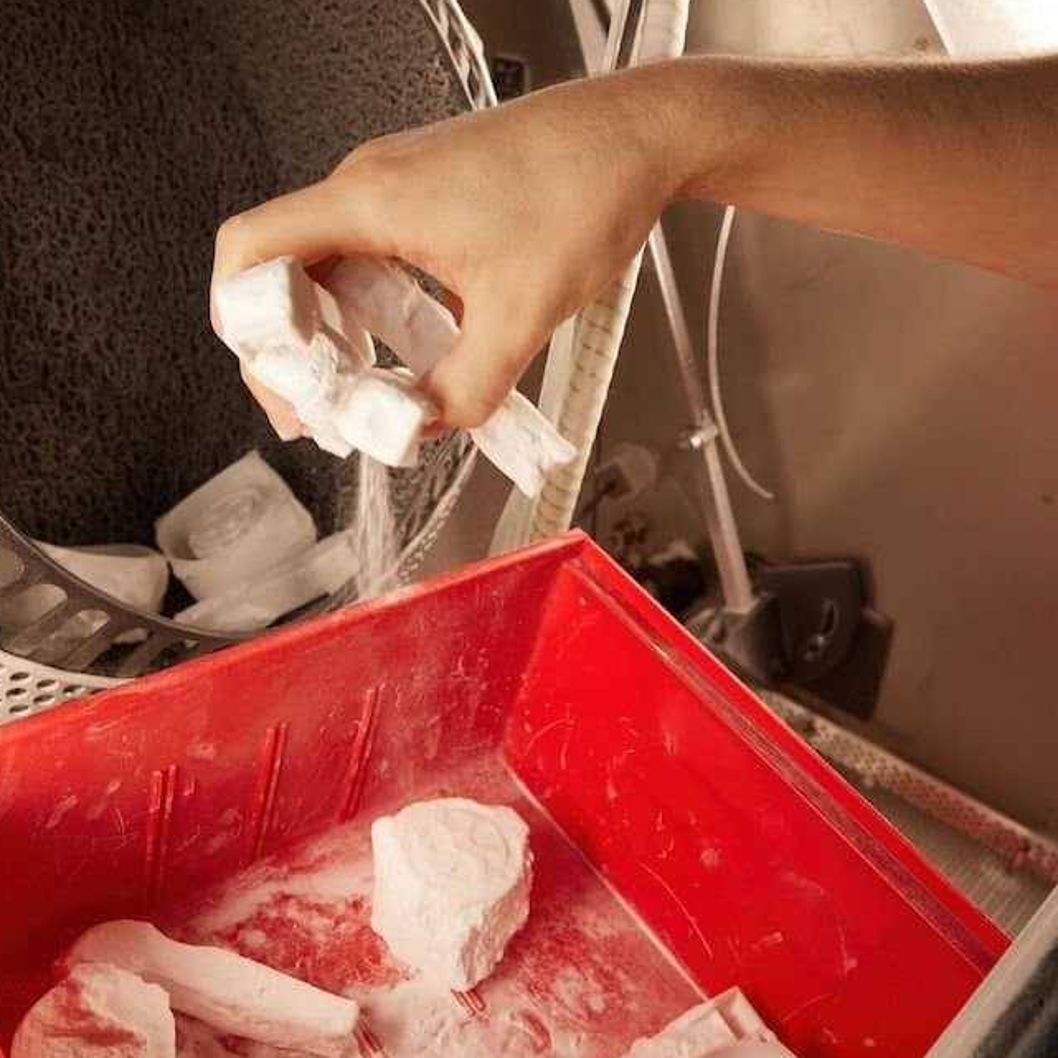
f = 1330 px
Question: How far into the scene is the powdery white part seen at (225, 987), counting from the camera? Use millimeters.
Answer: ~353 mm

